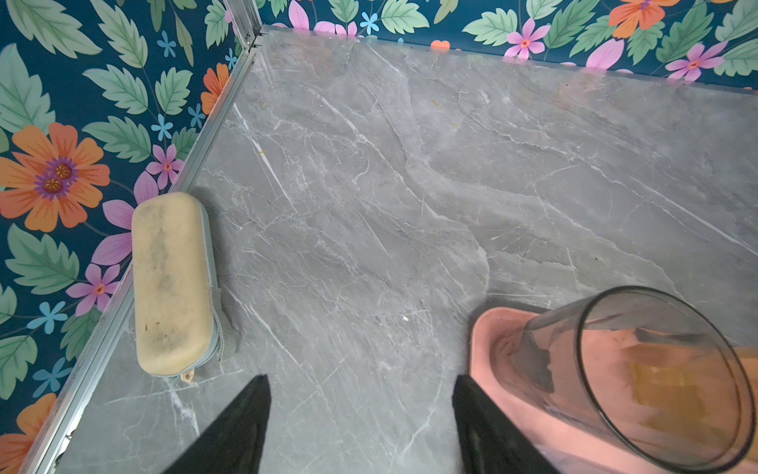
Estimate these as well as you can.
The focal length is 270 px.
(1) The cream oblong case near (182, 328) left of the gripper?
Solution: Yep
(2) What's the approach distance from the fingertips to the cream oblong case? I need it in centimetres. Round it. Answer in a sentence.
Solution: The remaining forward travel before the fingers are even with the cream oblong case is 12 cm.
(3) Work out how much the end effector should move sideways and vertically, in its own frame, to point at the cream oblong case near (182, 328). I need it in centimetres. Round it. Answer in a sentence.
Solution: To center the cream oblong case near (182, 328) on the tool axis, the gripper moves 16 cm to the left and 9 cm down.
